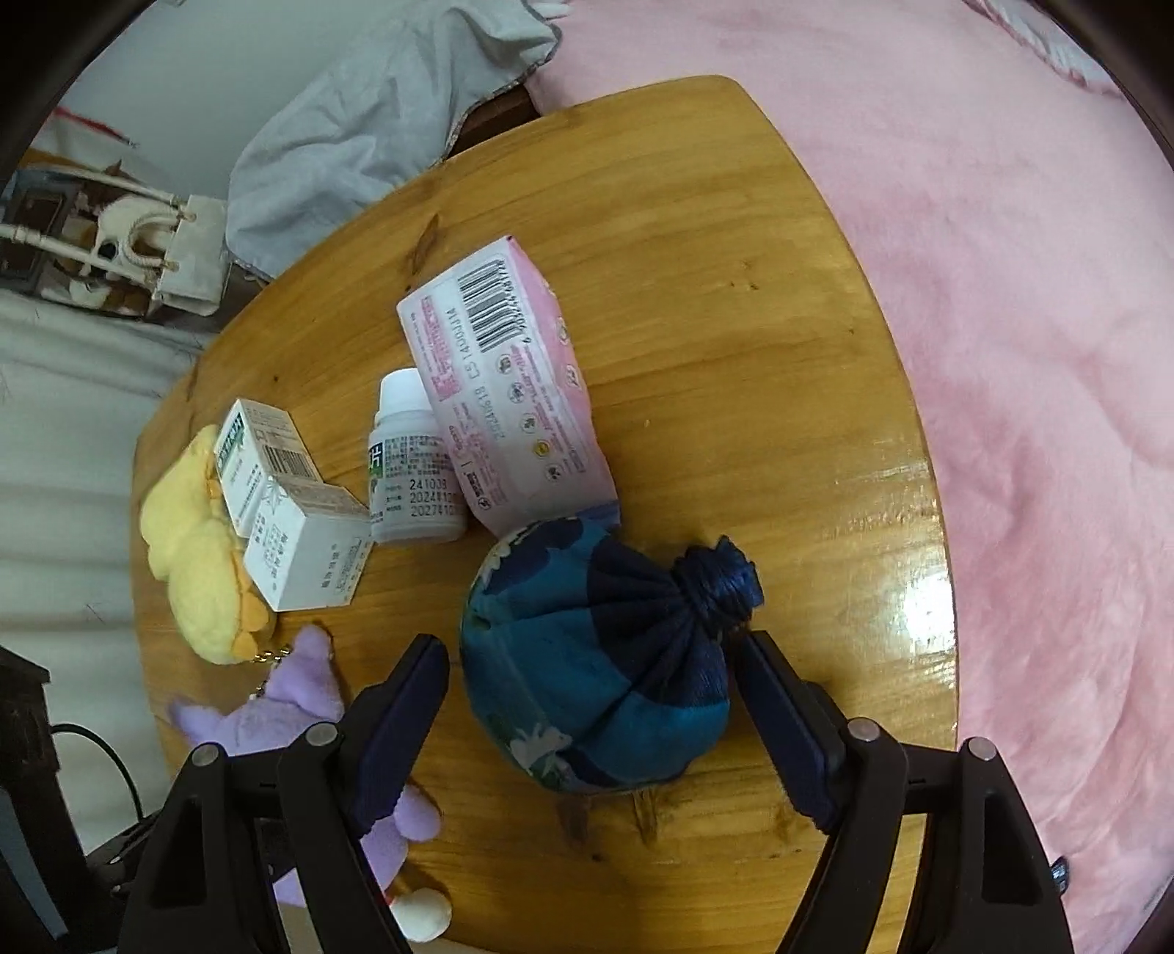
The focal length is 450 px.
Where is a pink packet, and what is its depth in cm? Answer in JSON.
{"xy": [507, 382], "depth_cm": 11.2}
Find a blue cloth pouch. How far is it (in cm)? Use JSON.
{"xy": [594, 660], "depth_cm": 9.7}
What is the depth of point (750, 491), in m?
0.121
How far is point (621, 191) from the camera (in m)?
0.141
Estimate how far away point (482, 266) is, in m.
0.108
